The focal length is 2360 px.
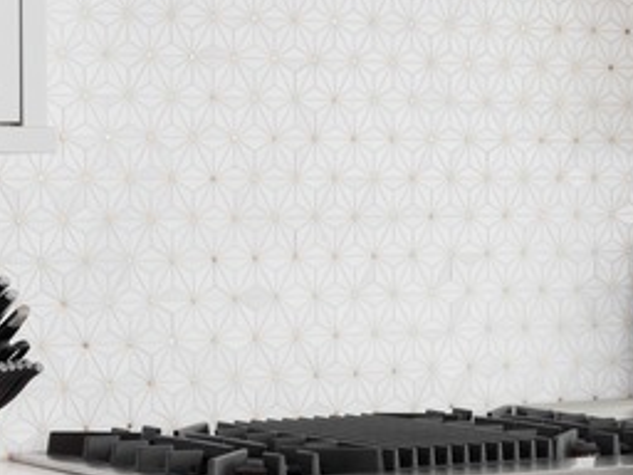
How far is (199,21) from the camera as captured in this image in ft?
13.0

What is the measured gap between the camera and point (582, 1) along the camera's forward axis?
4.30 metres

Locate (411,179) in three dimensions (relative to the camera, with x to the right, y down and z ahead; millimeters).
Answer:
(168, -102, 4154)

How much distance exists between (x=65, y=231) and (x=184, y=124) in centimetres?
27

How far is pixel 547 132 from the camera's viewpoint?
428cm

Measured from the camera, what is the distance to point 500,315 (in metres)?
4.25

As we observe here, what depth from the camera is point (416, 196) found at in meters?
4.16

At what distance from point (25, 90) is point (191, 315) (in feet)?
2.17

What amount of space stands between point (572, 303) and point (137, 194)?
0.89m

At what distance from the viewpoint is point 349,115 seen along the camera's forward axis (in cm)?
409

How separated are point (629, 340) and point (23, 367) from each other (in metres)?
1.34

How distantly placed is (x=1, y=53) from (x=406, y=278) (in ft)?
3.32

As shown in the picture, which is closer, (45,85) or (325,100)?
(45,85)

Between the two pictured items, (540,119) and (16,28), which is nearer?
(16,28)

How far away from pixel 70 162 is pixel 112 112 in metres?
0.11

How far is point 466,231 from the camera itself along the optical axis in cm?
421

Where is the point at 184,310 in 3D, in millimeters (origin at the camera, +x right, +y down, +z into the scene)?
(-220, 122, 3964)

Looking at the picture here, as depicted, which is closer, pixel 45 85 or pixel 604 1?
pixel 45 85

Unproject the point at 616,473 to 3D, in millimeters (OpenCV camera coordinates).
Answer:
(442, 348, 3450)

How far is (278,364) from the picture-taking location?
4.05 meters

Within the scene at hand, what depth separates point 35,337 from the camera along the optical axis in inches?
151
